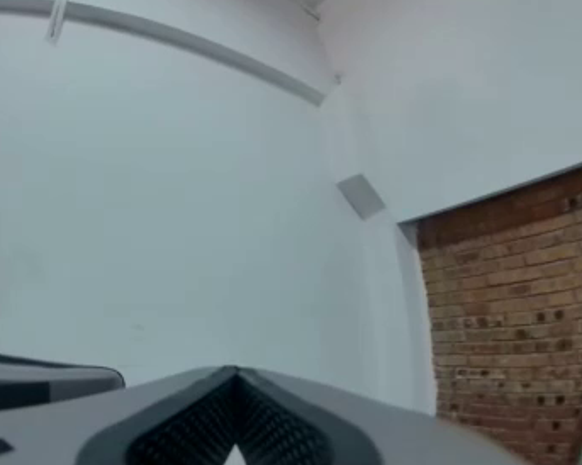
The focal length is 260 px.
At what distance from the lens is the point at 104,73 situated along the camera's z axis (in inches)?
23.43

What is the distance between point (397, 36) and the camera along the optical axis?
113.6 cm

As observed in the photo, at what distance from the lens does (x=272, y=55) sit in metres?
1.064

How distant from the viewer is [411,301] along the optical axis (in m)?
1.122

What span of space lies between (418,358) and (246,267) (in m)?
0.907

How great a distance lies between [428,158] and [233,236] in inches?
35.48

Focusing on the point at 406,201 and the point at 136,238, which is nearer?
the point at 136,238

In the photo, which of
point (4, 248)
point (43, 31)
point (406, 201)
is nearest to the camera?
point (4, 248)

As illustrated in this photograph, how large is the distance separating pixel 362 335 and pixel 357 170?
722mm

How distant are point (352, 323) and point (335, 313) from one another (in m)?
0.121

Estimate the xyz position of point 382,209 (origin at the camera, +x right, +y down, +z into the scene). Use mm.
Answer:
(430, -107, 1198)

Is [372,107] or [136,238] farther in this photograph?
[372,107]

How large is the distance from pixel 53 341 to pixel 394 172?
1379 mm

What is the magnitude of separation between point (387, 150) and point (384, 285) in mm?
634

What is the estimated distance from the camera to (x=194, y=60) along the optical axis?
84.6 cm

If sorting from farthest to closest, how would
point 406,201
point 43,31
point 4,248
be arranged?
point 406,201 → point 43,31 → point 4,248

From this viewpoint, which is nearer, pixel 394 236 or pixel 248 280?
pixel 248 280

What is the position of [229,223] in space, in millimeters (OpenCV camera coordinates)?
(-189, -29, 780)

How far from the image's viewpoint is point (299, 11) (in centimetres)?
145.7

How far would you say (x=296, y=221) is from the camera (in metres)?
0.977

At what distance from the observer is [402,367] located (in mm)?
1036

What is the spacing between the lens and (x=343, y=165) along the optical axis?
119.3 centimetres

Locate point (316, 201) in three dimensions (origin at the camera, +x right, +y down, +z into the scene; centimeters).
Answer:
(10.8, -13.1, 108.5)
